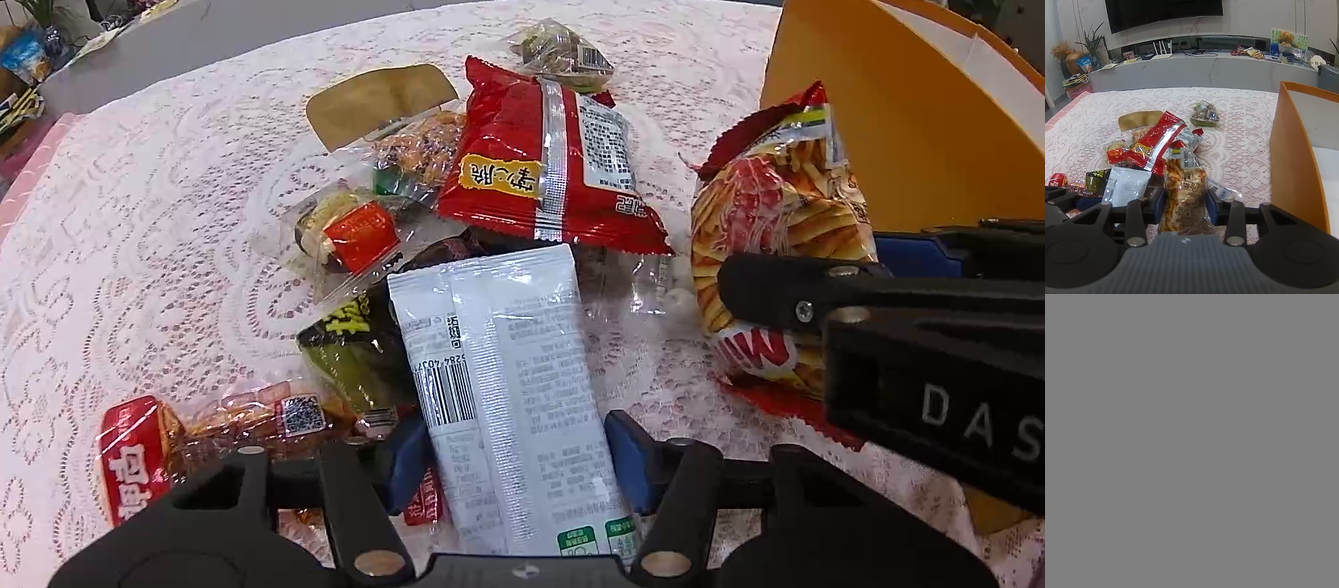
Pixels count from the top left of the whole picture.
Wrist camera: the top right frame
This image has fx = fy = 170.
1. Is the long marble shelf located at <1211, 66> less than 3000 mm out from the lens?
Yep
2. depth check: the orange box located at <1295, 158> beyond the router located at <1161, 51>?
Nope
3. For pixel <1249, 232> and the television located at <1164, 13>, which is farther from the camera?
The television located at <1164, 13>
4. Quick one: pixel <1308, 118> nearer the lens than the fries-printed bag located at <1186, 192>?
Nope
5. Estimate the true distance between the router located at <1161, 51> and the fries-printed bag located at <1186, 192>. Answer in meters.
Approx. 1.739 m
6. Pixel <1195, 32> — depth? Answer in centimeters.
Approx. 137.6 cm
